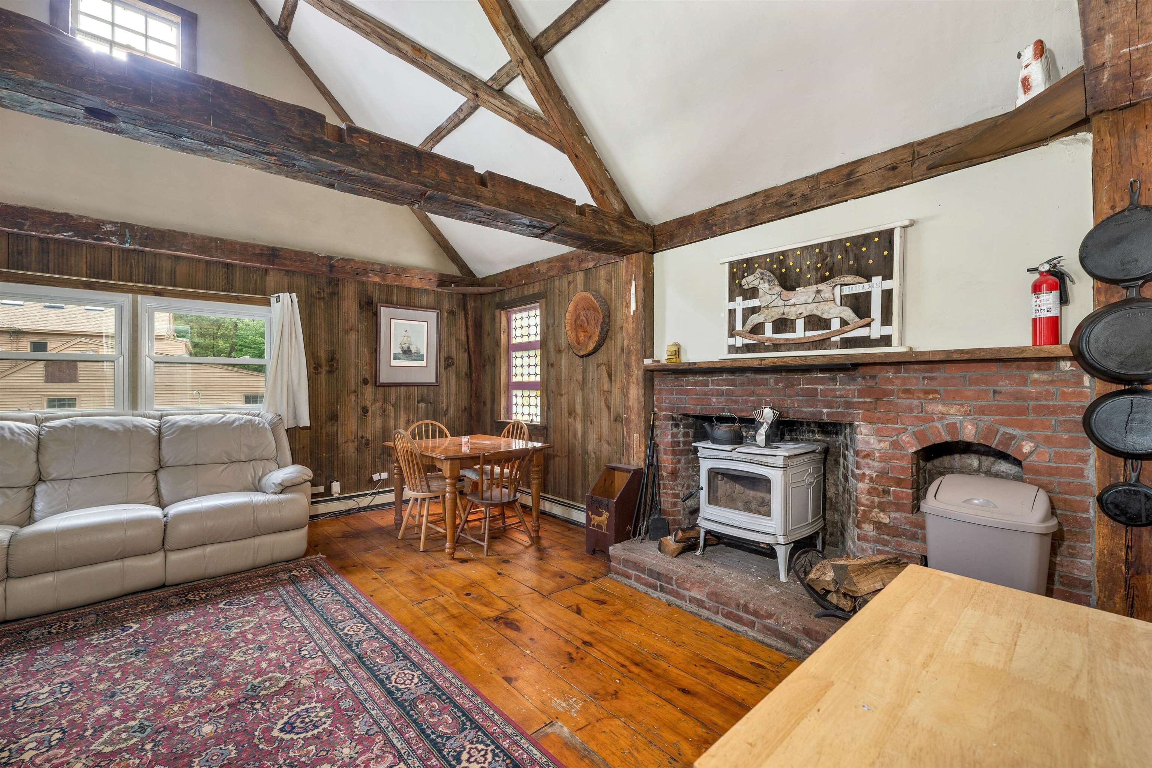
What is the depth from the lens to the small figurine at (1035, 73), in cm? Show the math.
Edge pixels: (1041, 39), (1016, 106)
Actual size across the line of sight ≈ 30.6 cm
Size in the image = √((1041 - 1016)² + (106 - 39)²) = 72 px
Focal length ≈ 450 px
Distance from the camera = focal length × actual size / size in the image = 450 × 30.6 / 72 = 191.2 cm
